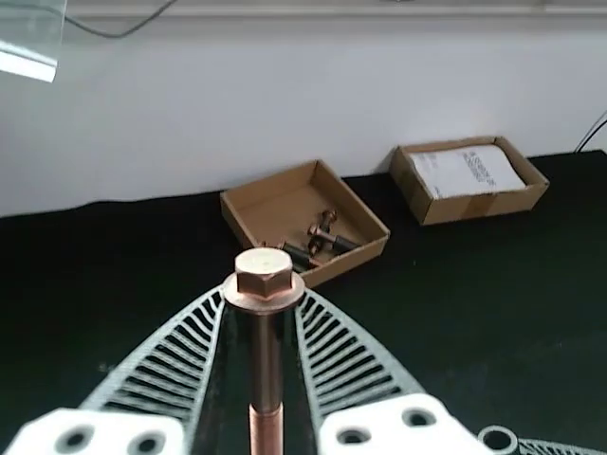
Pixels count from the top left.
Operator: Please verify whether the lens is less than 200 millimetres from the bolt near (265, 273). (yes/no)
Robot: Yes
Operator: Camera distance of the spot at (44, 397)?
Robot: 373 millimetres
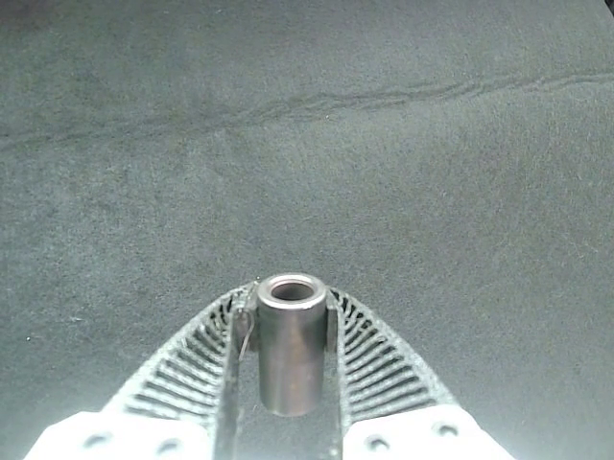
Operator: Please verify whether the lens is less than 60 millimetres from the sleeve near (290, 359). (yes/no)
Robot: No
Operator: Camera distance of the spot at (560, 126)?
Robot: 360 millimetres
